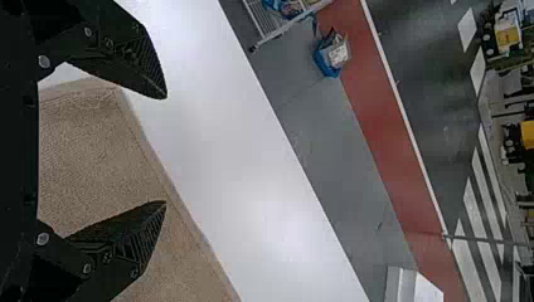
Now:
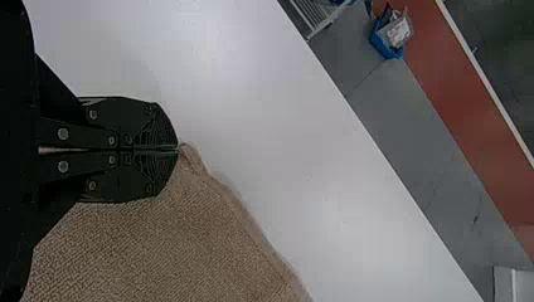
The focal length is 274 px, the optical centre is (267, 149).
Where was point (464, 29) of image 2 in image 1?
[392, 63]
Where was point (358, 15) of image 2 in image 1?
[306, 32]
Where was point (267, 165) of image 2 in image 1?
[197, 148]
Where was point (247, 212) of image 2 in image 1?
[176, 182]
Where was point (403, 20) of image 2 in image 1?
[343, 45]
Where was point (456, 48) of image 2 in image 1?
[384, 78]
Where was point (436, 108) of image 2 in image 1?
[361, 127]
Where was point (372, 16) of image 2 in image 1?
[317, 36]
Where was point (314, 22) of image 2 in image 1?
[265, 30]
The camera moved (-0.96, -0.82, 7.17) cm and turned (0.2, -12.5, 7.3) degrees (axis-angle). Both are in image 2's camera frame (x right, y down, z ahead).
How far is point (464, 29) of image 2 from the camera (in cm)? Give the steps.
In image 1: (392, 63)
Lens distortion: small
Without the rotation = (392, 63) rotated by (-0.2, 12.5, -7.3) degrees = (459, 31)
Disparity in x = 459 - 464 = -5 px, too small to triangulate
Depth by eye ~ 227.1 cm
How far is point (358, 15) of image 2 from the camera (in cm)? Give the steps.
In image 1: (306, 32)
Lens distortion: small
Without the rotation = (306, 32) rotated by (-0.2, 12.5, -7.3) degrees = (353, 19)
Disparity in x = 353 - 358 = -5 px, too small to triangulate
Depth by eye ~ 163.7 cm
